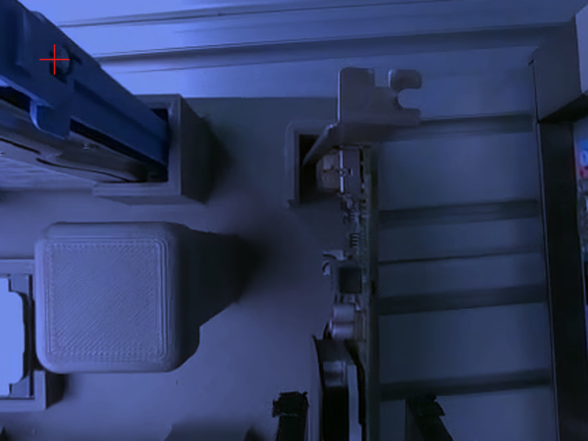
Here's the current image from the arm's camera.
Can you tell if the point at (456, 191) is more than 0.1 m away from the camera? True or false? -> True
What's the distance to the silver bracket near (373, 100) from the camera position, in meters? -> 0.121
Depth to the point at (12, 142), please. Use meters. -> 0.129
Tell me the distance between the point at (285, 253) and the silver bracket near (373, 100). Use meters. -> 0.129
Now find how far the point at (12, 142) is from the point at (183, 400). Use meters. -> 0.149
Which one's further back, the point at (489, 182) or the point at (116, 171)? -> point at (489, 182)
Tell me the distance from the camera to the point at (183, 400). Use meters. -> 0.240
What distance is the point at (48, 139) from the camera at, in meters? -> 0.136
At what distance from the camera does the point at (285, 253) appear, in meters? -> 0.242
